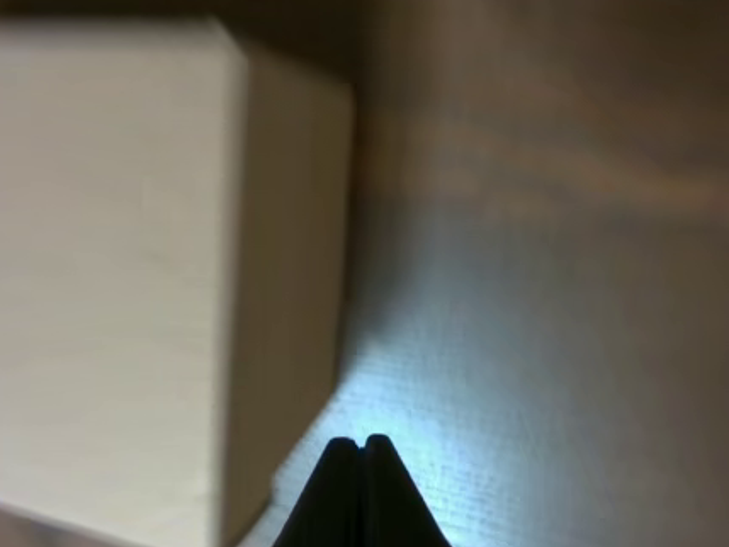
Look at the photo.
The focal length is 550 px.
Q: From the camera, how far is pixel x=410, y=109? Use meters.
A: I'd say 0.214 m.
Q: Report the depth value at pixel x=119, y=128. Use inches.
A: About 5.3 in from the camera.
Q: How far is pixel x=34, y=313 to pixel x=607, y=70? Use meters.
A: Looks like 0.199 m.
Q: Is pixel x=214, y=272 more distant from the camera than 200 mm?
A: No.
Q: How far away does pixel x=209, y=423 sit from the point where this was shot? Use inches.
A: It's 5.5 in away.
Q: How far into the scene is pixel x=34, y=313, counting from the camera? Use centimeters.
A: It's roughly 14.8 cm from the lens.
